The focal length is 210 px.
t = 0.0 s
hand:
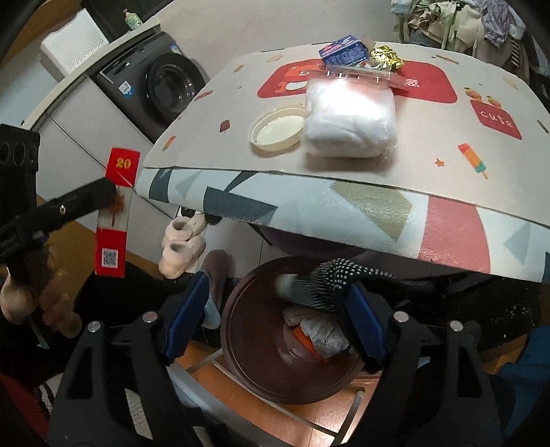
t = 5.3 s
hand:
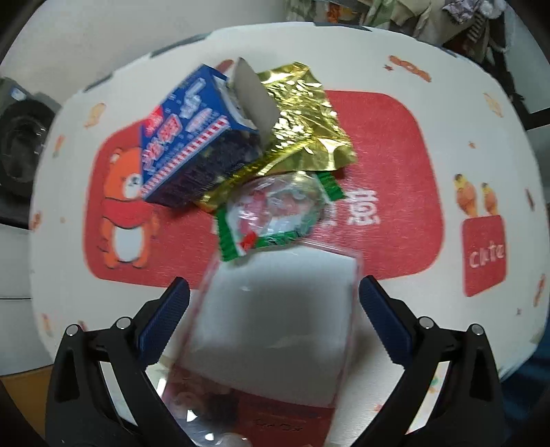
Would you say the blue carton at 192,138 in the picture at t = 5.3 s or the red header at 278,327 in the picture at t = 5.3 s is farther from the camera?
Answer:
The red header, it's more distant.
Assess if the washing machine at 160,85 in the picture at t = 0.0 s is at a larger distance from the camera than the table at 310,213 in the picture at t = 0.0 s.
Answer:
Yes.
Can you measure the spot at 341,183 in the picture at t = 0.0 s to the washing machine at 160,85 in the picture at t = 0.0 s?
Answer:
That's roughly 1260 mm.
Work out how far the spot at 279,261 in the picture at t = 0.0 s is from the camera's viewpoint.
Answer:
The depth is 368 mm.
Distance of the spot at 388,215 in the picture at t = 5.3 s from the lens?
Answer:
The depth is 153 mm.
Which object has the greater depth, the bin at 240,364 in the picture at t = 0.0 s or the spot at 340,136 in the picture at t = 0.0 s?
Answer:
The bin at 240,364 in the picture at t = 0.0 s, by depth.
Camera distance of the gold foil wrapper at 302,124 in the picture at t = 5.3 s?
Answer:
Somewhere near 142 mm.
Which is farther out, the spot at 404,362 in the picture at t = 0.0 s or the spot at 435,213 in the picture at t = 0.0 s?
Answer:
I'd go with the spot at 435,213 in the picture at t = 0.0 s.
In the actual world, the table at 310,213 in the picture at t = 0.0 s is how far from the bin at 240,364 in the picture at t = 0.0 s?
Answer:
Around 296 mm, point to point.
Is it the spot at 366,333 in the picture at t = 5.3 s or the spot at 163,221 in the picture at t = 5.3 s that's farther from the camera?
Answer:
It's the spot at 163,221 in the picture at t = 5.3 s.
